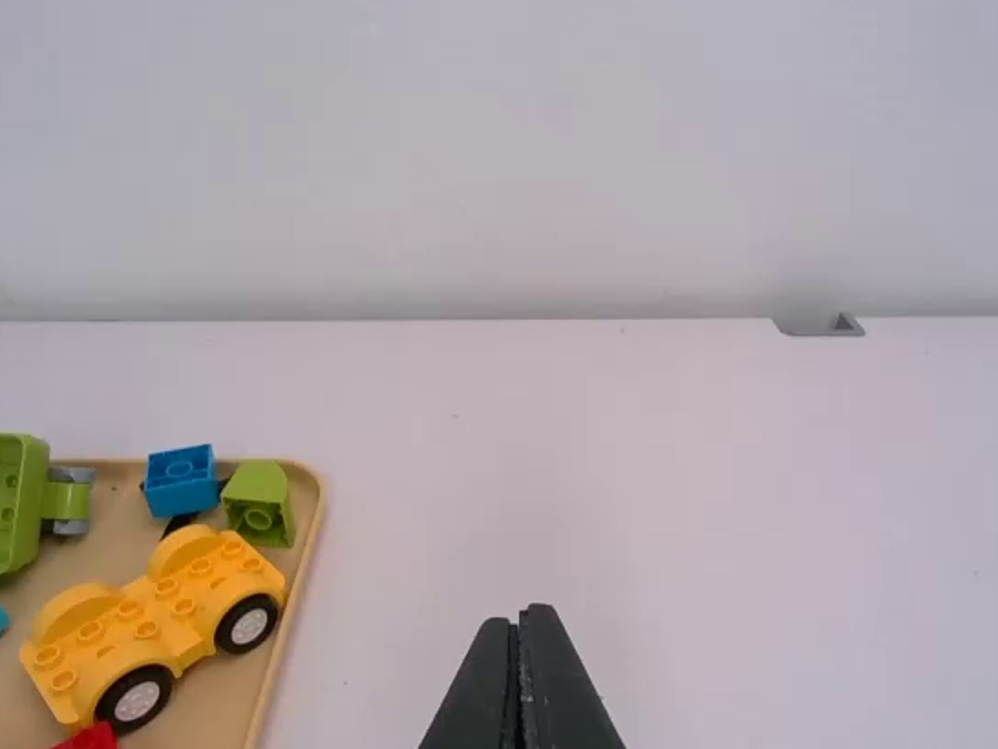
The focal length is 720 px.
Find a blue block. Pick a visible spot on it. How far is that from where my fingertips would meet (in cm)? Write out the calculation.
Where the fingertips would meet: pixel (518, 651), depth: about 9.5 cm
Blue block: pixel (180, 475), depth: about 36.2 cm
Forward = object depth - fingertip depth = 36.2 - 9.5 = 26.7 cm
Right of the fingertips: about -17.1 cm
Down from the fingertips: about 0.8 cm
Total distance = sqrt(forward^2 + right^2 + down^2) = sqrt(26.7^2 + (-17.1)^2 + 0.8^2) = 31.7 cm
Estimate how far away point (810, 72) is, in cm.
49.7
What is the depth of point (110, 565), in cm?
34.4
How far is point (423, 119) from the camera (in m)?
0.508
